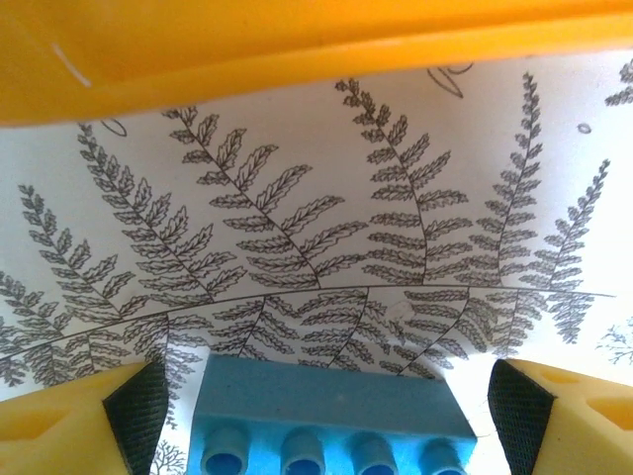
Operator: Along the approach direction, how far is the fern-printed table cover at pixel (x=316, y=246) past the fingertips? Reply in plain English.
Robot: Along the tool axis, the fern-printed table cover at pixel (x=316, y=246) sits beyond the tool tip by 8 mm.
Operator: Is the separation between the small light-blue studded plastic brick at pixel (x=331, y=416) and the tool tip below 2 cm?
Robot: yes
